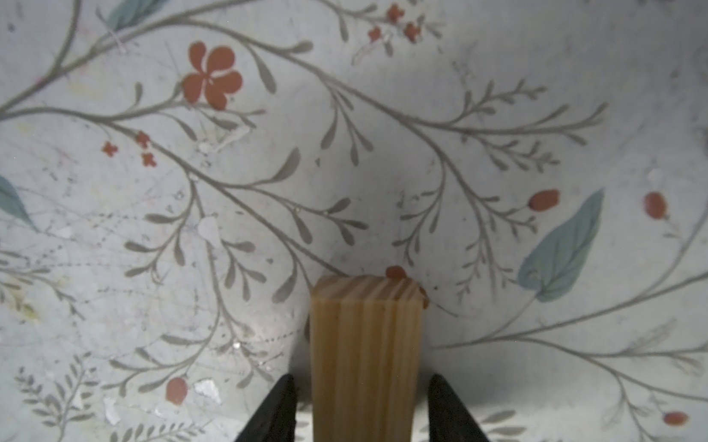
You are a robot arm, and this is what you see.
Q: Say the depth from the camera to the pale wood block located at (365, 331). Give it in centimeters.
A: ~7.4 cm
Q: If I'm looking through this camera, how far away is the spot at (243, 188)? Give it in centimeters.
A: ~8.3 cm
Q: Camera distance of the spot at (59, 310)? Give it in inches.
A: ~3.7 in
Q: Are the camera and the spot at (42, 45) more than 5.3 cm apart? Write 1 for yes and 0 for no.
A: 1
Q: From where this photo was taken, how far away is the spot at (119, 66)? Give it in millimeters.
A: ~77 mm
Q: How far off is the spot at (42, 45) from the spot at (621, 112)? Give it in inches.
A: ~5.9 in
